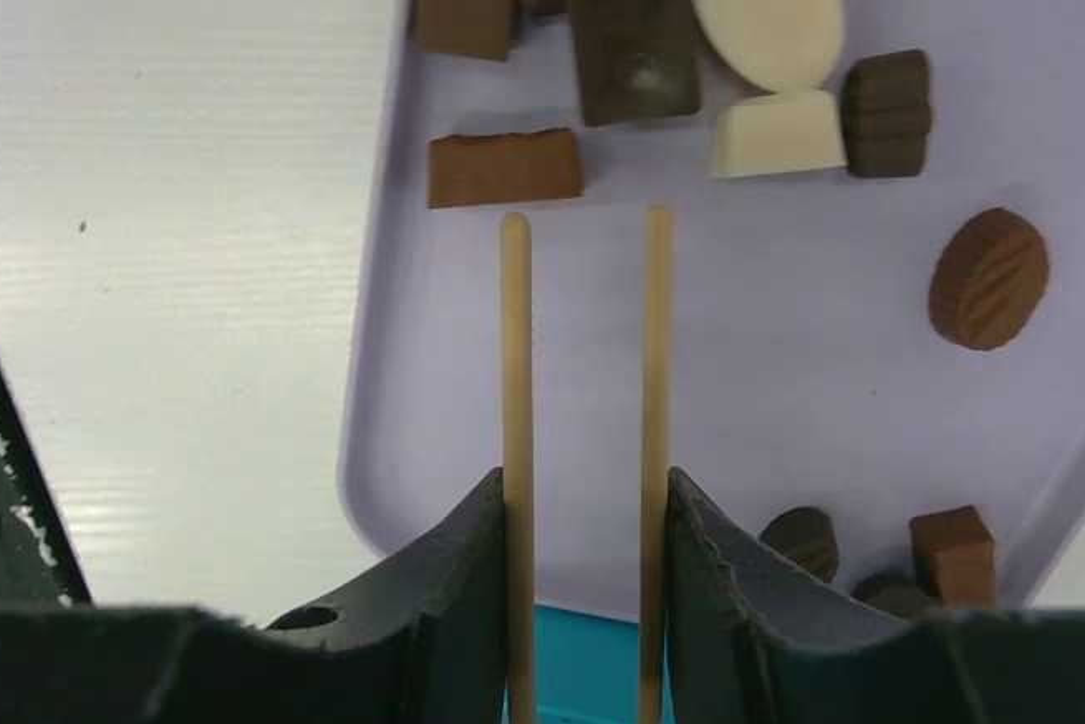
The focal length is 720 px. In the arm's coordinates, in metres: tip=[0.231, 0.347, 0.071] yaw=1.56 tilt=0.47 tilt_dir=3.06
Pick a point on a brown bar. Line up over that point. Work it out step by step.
Brown bar: pixel (517, 166)
Going straight down, the gripper lands at: (581, 372)
Gap right in the picture ≈ -0.015 m
Gap up in the picture ≈ 0.058 m
Picture right, in the arm's axes = (cos(yaw), sin(yaw)) = (cos(1.56), sin(1.56)) = (0.011, 1.000)
Picture up, in the arm's axes = (-sin(yaw), cos(yaw)) = (-1.000, 0.011)
Move = gap right × picture right + gap up × picture up = -0.015 × (0.011, 1.000) + 0.058 × (-1.000, 0.011) = (-0.058, -0.014) m
New position = tip + move = (0.231, 0.347) + (-0.058, -0.014) = (0.173, 0.333) m
Distance to move = √((-0.058)² + (-0.014)²) = 0.060 m
Lined up before moving (within 0.02 m)? 0.060 ≥ 0.02, so no
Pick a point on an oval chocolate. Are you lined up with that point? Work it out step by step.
Oval chocolate: pixel (994, 265)
Going straight down, the gripper lands at: (581, 372)
Gap right in the picture ≈ 0.103 m
Gap up in the picture ≈ 0.034 m
Picture right, in the arm's axes = (cos(yaw), sin(yaw)) = (cos(1.56), sin(1.56)) = (0.011, 1.000)
Picture up, in the arm's axes = (-sin(yaw), cos(yaw)) = (-1.000, 0.011)
Move = gap right × picture right + gap up × picture up = 0.103 × (0.011, 1.000) + 0.034 × (-1.000, 0.011) = (-0.033, 0.103) m
New position = tip + move = (0.231, 0.347) + (-0.033, 0.103) = (0.198, 0.450) m
Distance to move = √((-0.033)² + 0.103²) = 0.108 m
Lined up (within 0.02 m)? 0.108 ≥ 0.02, so no
